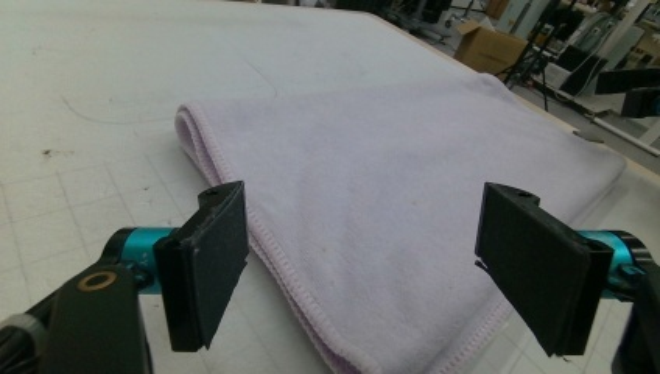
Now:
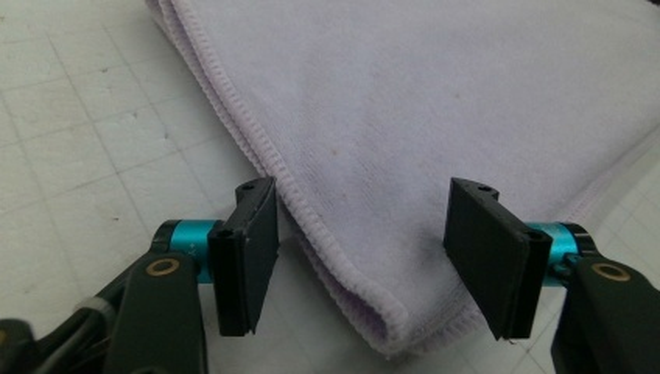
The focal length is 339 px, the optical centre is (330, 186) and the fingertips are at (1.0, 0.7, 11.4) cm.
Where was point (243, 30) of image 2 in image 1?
[252, 156]
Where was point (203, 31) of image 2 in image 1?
[223, 158]
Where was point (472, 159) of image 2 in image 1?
[428, 252]
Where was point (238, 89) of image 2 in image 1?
[252, 203]
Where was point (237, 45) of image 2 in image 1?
[248, 168]
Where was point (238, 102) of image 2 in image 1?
[252, 213]
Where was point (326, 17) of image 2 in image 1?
[313, 147]
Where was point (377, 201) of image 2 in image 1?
[358, 286]
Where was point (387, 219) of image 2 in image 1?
[366, 299]
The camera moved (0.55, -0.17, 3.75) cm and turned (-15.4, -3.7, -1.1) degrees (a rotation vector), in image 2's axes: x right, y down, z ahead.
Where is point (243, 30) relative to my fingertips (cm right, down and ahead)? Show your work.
Same point in image 1: (252, 156)
Lens distortion: small
With the camera's turn undone = (252, 156) rotated by (15.4, 3.7, 1.1) degrees = (272, 59)
Shift in x = 272 - 243 = 29 px
Pixels from centre = 272 - 330 = -58 px
Depth = (focal length * move right - pixels from centre * move ahead) / shift = (339 * 0.55 - (-58) * 3.75) / 29 = (186.45 - (-217.5)) / 29 = 403.95 / 29 = 13.9 cm
Right of the camera = (x - centre x) * depth / focal length = (243 - 330) * 13.9 / 339 = -3.6 cm
Down from the camera = (y - centre y) * depth / focal length = (30 - 186) * 13.9 / 339 = -6.4 cm
Offset = (right, down, depth) - fingertips = (-3.6, -6.4, 13.9) - (1.0, 0.7, 11.4) = (-4.6, -7.1, 2.5) cm
Would the fingertips close on that exact spot? no
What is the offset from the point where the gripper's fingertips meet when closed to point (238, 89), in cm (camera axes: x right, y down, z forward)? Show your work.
Same point in image 1: (252, 203)
Lens distortion: small
With the camera's turn undone = (252, 203) rotated by (15.4, 3.7, 1.1) degrees = (274, 110)
Shift in x = 274 - 238 = 36 px
Pixels from centre = 274 - 330 = -56 px
Depth = (focal length * move right - pixels from centre * move ahead) / shift = (339 * 0.55 - (-56) * 3.75) / 36 = (186.45 - (-210)) / 36 = 396.45 / 36 = 11.0 cm
Right of the camera = (x - centre x) * depth / focal length = (238 - 330) * 11.0 / 339 = -3.0 cm
Down from the camera = (y - centre y) * depth / focal length = (89 - 186) * 11.0 / 339 = -3.1 cm
Offset = (right, down, depth) - fingertips = (-3.0, -3.1, 11.0) - (1.0, 0.7, 11.4) = (-4.0, -3.8, -0.4) cm
Would the fingertips close on that exact spot? no
